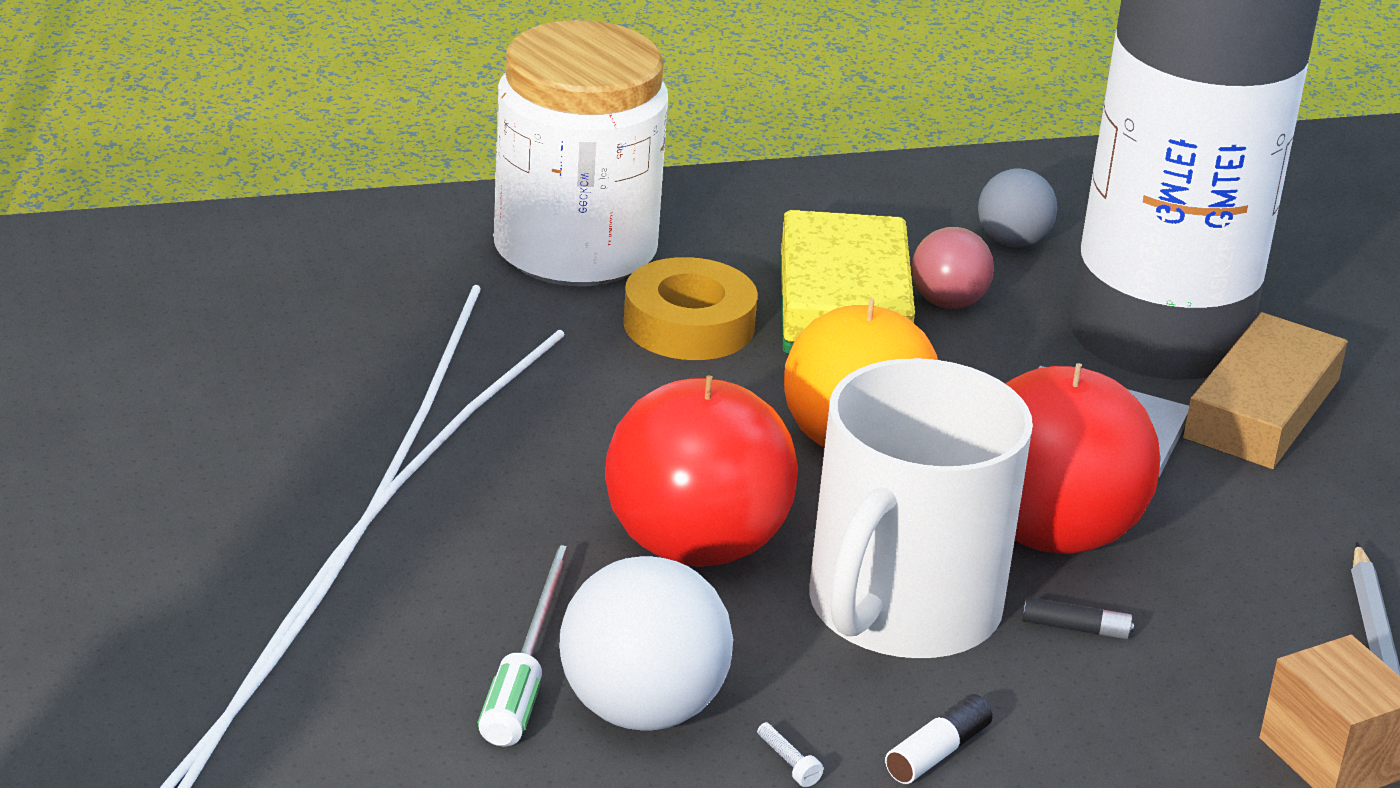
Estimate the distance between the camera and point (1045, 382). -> approximately 1193 millimeters
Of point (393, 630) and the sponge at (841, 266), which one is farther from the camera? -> the sponge at (841, 266)
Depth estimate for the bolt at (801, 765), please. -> approximately 1072 millimeters
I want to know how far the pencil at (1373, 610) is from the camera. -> approximately 1181 millimeters
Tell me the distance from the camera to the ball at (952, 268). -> approximately 1357 millimeters
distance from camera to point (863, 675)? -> approximately 1137 millimeters
